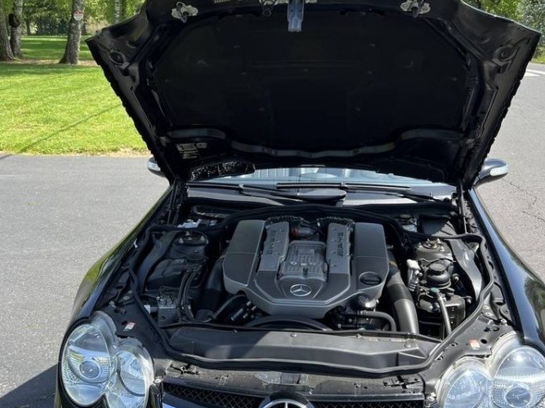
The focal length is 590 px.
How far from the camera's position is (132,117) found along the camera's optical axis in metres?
3.29

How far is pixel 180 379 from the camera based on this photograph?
6.84 feet

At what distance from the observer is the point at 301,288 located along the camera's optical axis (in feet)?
8.40

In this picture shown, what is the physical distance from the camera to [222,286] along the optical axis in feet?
9.30

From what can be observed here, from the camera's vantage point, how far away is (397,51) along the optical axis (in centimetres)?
285

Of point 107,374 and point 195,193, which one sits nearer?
point 107,374

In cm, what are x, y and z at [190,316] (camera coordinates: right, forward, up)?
(-35, 250, -48)

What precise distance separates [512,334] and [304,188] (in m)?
1.56

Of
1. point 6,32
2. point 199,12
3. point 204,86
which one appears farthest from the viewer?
point 6,32

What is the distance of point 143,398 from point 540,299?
1.71m

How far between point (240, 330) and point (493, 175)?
2073mm

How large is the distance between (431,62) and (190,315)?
1635 millimetres

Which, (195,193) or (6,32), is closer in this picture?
(195,193)

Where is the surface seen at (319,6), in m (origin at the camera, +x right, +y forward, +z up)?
(0.20, 2.55, 0.86)

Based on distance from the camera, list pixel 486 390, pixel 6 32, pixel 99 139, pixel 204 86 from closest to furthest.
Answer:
1. pixel 486 390
2. pixel 204 86
3. pixel 99 139
4. pixel 6 32

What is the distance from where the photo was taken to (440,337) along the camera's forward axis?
101 inches

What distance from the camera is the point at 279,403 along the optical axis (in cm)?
196

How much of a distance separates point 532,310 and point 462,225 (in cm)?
85

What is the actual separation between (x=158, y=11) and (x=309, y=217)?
52.4 inches

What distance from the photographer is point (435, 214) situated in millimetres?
3274

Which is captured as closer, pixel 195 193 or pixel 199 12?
pixel 199 12

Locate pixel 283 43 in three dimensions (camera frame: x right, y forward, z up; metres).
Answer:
(0.05, 2.87, 0.78)

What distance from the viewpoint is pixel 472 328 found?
7.45ft
